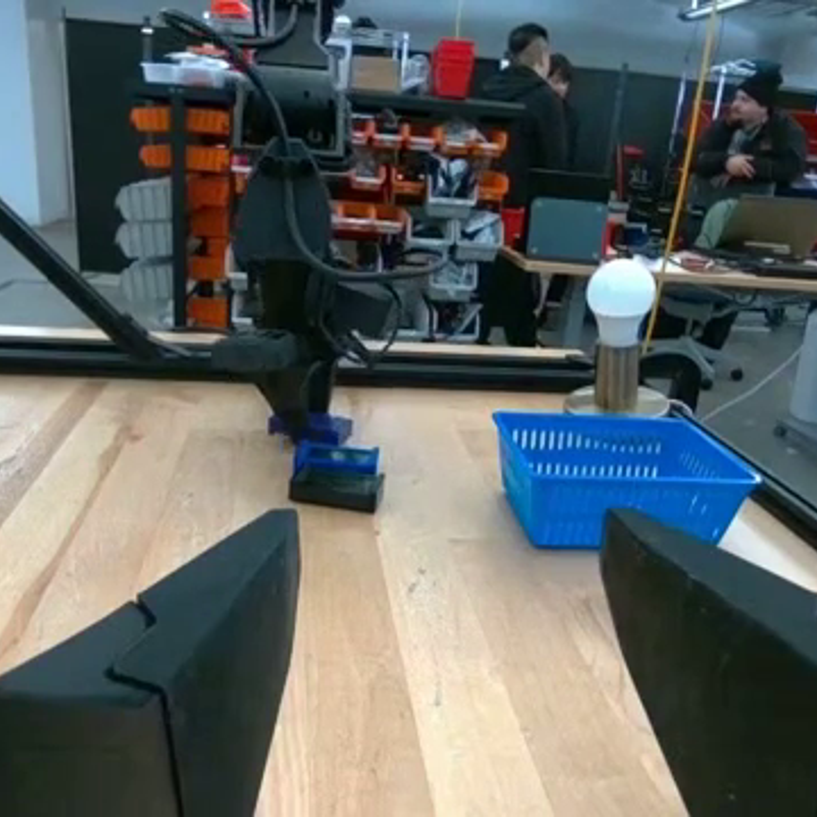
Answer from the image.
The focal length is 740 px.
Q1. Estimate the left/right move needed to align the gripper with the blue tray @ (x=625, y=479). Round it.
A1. right by 14cm

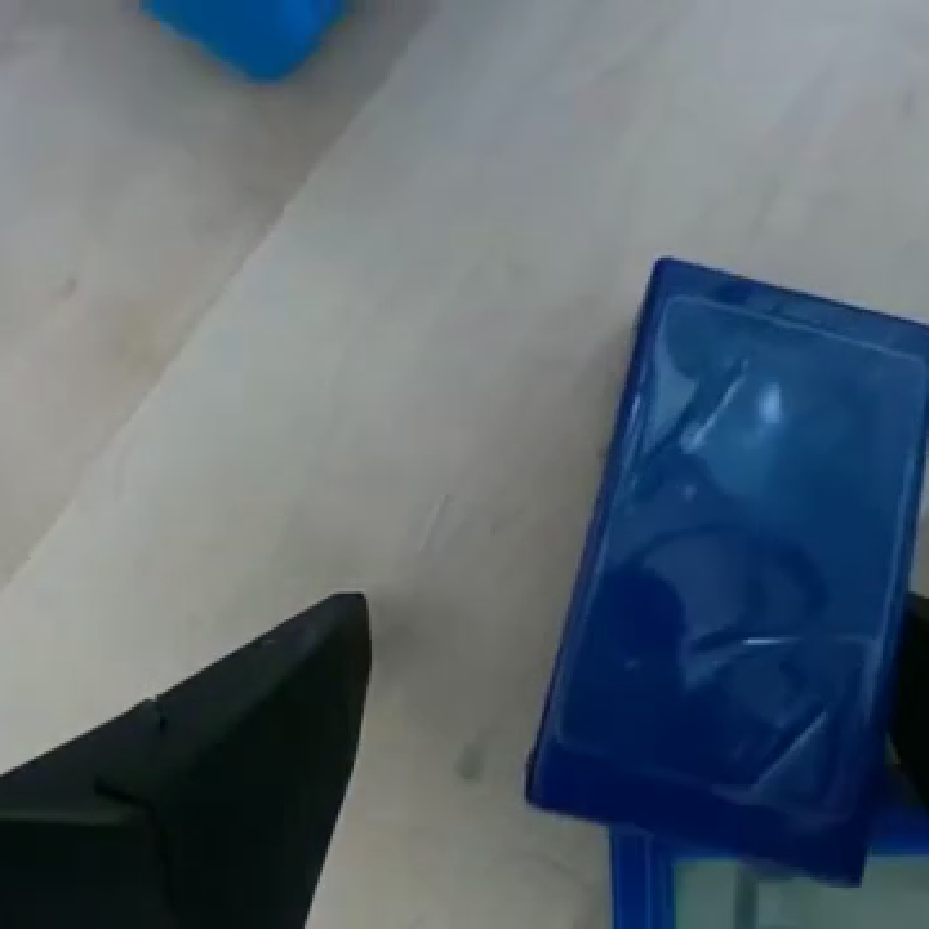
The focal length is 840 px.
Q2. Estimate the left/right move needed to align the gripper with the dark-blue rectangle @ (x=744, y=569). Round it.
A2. right by 1cm

